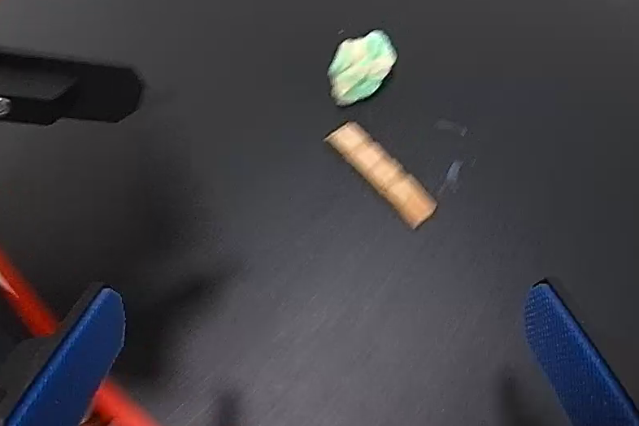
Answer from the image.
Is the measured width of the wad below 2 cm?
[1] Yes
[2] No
[2] No
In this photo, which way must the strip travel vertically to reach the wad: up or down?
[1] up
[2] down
[1] up
